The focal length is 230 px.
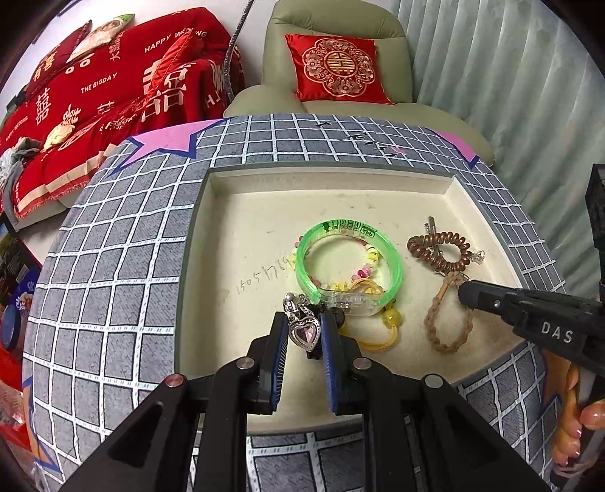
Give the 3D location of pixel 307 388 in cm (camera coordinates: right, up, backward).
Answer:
(0.2, -8.0, -12.9)

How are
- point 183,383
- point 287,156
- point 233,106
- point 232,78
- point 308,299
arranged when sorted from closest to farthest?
point 183,383
point 308,299
point 287,156
point 233,106
point 232,78

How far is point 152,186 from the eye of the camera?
0.23 metres

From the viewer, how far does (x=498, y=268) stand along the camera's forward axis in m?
0.19

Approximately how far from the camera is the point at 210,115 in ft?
2.07

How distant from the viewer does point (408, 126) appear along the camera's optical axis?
0.40 metres

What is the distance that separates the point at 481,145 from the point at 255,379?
3.225 feet

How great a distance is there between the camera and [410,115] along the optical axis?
0.73m

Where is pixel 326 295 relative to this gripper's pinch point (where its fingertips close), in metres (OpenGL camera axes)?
(0.013, 0.013, -0.009)

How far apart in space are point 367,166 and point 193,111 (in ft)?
2.27

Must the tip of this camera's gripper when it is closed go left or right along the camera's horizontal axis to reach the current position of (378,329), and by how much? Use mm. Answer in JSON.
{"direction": "right", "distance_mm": 52}

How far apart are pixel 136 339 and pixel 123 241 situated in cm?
10.8

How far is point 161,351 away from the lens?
133 mm

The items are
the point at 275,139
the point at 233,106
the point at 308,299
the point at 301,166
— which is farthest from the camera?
the point at 233,106

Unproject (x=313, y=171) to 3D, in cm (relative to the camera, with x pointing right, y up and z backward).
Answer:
(0.8, 8.6, -21.8)

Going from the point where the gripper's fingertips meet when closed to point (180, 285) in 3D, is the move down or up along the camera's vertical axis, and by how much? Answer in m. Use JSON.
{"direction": "up", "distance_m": 0.019}

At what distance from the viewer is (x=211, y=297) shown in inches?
6.17

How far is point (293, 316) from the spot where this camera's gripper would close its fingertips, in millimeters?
7

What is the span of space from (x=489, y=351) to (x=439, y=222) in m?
0.15

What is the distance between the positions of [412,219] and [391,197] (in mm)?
36

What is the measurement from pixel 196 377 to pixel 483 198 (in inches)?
16.83

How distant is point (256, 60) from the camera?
1.01 meters

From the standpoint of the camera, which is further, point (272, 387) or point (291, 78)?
point (291, 78)

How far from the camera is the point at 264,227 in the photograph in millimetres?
200

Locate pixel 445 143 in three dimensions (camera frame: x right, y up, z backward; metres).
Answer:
(0.303, 0.250, -0.392)

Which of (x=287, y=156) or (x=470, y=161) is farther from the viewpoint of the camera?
(x=470, y=161)

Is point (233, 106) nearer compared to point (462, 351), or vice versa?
point (462, 351)
